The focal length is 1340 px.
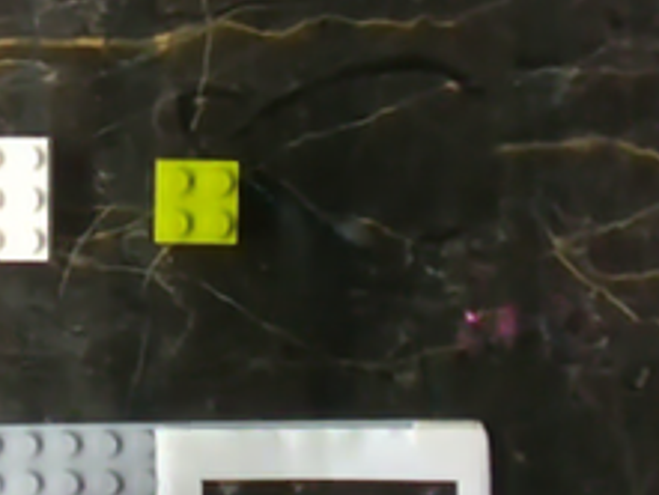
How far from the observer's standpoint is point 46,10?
260 mm

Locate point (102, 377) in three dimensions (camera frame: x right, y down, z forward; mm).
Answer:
(-45, 26, 267)

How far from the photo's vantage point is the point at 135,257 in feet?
0.872

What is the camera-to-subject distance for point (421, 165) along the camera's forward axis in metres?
0.270

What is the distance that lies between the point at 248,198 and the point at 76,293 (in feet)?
0.129

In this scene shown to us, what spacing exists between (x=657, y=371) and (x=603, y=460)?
0.020 metres

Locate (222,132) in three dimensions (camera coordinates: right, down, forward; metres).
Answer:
(-0.021, -0.023, 0.266)

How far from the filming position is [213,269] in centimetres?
26.8

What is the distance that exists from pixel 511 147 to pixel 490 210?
1.3 cm

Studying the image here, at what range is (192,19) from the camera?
0.263 m

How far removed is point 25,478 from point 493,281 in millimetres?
101

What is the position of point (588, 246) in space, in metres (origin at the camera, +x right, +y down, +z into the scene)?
(0.050, 0.000, 0.275)

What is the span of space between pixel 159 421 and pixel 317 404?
3.2 centimetres

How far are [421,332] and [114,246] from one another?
0.063 metres

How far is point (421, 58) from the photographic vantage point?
0.881 feet

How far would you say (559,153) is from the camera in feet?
0.896

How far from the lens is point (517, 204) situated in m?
0.273

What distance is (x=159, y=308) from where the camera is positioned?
26.7 centimetres
